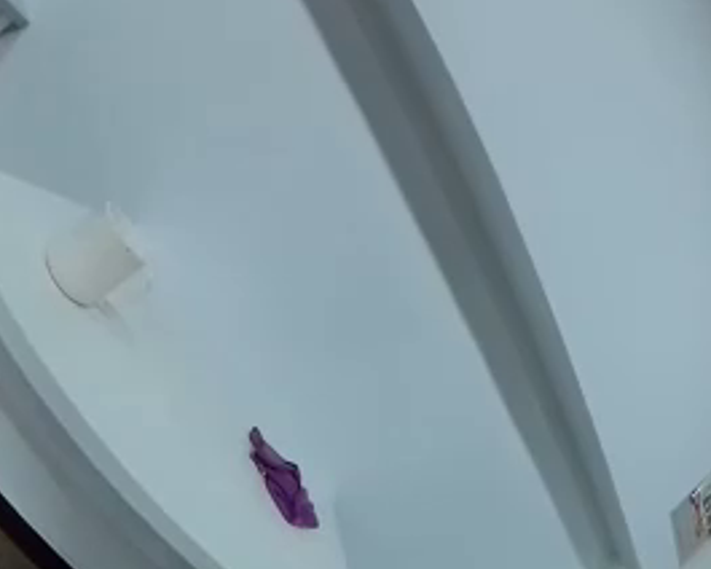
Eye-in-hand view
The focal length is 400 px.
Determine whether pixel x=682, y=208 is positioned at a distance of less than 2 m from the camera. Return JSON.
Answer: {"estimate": true}
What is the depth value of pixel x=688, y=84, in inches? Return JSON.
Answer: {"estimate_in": 40.4}
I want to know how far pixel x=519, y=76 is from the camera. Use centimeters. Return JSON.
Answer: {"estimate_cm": 89.7}
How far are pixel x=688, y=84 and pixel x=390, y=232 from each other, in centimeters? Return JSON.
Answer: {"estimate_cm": 106.8}
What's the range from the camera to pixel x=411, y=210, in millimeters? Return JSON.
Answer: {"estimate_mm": 1000}
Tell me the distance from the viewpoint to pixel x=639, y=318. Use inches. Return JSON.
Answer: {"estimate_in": 37.6}
